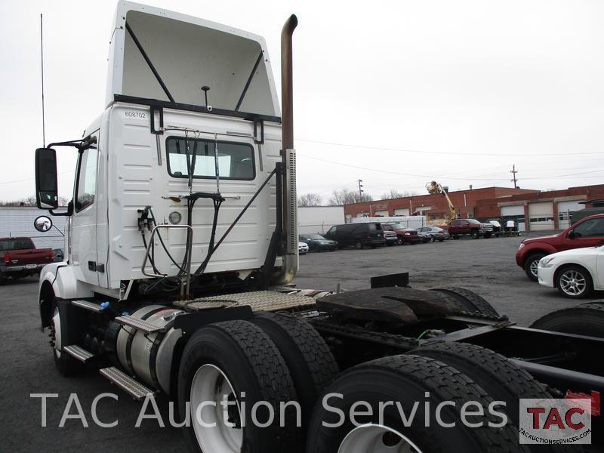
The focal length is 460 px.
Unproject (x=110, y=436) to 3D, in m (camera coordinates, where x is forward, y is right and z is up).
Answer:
(3.81, -1.59, -1.75)

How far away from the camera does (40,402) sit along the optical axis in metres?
4.70

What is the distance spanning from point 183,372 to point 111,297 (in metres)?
1.97

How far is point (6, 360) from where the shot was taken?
20.9 feet

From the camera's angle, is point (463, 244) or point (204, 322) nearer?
point (204, 322)

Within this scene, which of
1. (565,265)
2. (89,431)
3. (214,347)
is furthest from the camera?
(565,265)

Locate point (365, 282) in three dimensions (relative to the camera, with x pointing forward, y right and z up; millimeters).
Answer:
(13695, 1912, -1686)

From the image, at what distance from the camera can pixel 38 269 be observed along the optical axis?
1780 cm

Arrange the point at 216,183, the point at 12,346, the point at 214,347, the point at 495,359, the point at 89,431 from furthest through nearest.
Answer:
the point at 12,346, the point at 216,183, the point at 89,431, the point at 214,347, the point at 495,359

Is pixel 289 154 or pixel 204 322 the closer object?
pixel 204 322

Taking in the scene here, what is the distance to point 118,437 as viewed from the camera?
3781 millimetres

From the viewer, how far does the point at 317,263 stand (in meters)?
22.5

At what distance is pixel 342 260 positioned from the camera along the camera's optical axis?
23562 millimetres

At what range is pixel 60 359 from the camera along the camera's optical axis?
534 centimetres

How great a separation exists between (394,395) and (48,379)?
5.05 m

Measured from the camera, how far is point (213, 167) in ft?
15.4

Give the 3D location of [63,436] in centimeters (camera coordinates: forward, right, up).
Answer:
(384, -200, -176)

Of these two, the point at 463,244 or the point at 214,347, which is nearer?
the point at 214,347

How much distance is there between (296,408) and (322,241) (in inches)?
1176

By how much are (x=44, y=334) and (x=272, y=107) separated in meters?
5.82

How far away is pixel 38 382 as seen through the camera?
5324mm

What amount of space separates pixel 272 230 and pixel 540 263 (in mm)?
7853

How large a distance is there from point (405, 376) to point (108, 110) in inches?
147
